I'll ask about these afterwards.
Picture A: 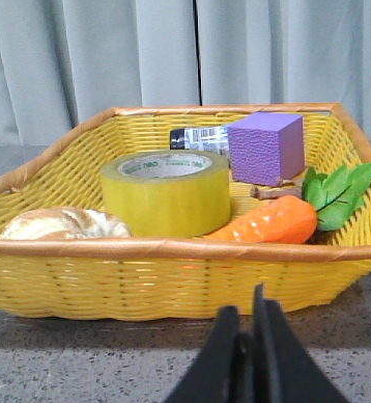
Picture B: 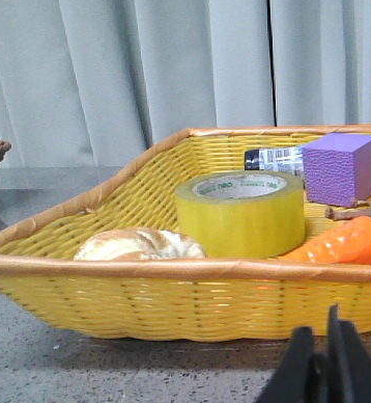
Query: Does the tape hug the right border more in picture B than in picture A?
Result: yes
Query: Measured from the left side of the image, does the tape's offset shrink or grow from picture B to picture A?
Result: shrink
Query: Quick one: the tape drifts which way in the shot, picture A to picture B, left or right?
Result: right
